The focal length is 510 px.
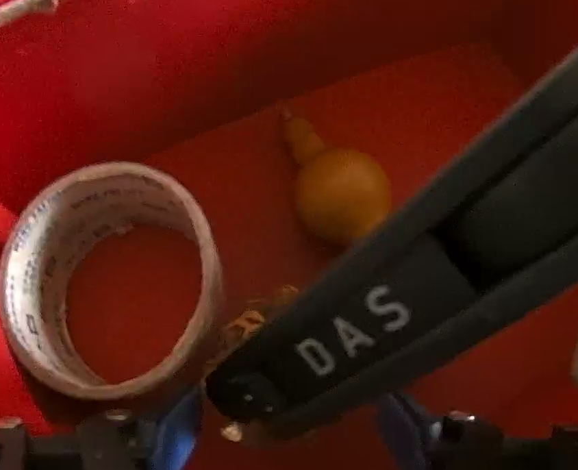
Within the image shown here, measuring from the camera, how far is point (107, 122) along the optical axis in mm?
196

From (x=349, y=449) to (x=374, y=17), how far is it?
0.19m

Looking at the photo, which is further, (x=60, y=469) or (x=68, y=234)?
(x=68, y=234)

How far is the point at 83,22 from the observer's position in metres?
0.14

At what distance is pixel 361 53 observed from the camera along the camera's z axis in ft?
0.78

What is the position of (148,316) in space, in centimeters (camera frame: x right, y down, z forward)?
(-6.3, 3.6, 22.0)

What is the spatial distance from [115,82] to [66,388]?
110 millimetres

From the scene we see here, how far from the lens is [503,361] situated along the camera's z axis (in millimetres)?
221

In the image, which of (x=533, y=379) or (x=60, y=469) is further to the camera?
(x=533, y=379)

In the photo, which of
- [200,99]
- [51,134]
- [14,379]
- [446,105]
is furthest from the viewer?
[446,105]

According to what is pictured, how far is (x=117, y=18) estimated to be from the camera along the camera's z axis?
146 mm

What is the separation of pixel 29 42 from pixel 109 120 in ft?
0.21

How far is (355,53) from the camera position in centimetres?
23.3

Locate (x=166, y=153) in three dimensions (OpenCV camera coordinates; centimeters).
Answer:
(-5.9, -4.0, 23.9)

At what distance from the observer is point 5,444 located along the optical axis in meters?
0.08

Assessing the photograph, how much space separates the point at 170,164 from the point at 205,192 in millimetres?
23

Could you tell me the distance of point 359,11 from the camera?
20.2 cm

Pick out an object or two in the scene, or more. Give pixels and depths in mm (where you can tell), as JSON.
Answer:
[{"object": "tape roll", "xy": [112, 293], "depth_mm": 222}, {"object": "gourd", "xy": [342, 190], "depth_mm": 199}, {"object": "pine cone", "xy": [253, 317]}]
